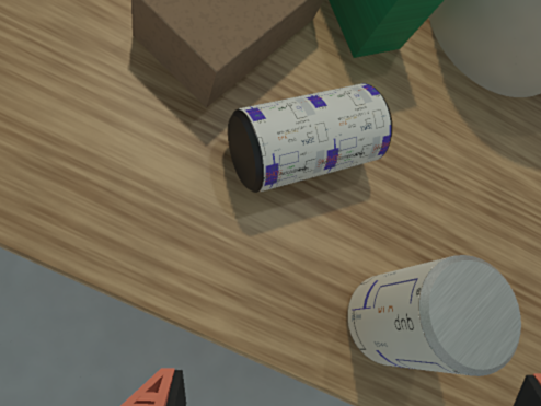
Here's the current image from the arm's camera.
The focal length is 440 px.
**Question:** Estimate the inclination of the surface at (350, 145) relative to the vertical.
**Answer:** 46°.

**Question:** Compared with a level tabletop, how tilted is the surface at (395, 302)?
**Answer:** 90°.

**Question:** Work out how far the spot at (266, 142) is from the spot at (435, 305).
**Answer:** 155 millimetres.

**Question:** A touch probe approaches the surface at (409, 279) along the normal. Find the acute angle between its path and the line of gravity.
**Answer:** 90°.

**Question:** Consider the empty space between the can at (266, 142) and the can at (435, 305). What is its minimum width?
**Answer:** 92 millimetres.

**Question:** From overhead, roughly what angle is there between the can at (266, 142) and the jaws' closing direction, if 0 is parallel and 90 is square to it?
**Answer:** 21°.

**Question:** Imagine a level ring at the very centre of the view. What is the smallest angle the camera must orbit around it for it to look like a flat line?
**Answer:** 67°.

